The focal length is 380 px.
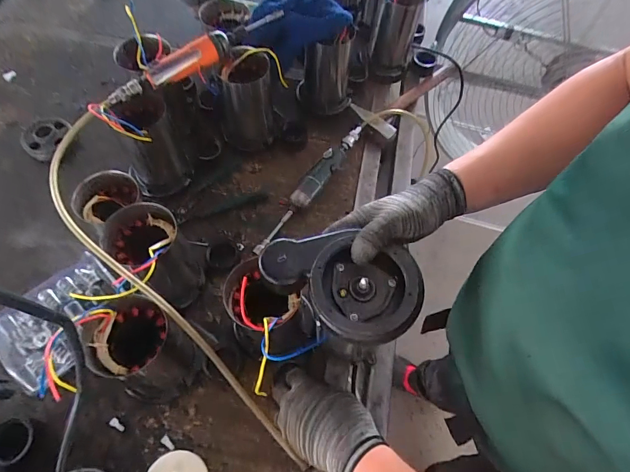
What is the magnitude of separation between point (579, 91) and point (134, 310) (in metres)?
0.563

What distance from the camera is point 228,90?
2.097 ft

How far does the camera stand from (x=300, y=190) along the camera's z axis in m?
0.686

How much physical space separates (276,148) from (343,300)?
1.469 ft

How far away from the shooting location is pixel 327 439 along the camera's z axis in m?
0.438

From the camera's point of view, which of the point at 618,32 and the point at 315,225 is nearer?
the point at 315,225

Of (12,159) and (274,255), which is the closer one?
(274,255)

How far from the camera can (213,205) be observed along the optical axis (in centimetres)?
70.4

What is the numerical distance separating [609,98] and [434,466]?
106.0 cm

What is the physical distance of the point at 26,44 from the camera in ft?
2.870

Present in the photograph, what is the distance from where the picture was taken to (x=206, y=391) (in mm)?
553

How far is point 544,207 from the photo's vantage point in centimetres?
33.6

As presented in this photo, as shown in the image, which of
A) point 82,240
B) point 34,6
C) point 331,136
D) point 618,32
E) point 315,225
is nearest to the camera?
point 82,240

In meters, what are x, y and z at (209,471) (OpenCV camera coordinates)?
(-0.139, 0.311, 0.506)

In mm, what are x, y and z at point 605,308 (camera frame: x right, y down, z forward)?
(201, 50, 266)

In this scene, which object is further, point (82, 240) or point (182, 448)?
point (182, 448)

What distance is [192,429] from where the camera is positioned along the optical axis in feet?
1.740

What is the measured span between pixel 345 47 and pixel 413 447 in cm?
109.2

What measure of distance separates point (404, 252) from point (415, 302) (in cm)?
5.6

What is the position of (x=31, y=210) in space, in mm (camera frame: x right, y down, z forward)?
(-496, -45, 670)

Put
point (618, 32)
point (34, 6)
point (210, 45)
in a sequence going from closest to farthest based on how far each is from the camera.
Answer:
1. point (210, 45)
2. point (34, 6)
3. point (618, 32)

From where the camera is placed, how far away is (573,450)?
0.898ft

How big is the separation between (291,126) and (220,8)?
24.5cm
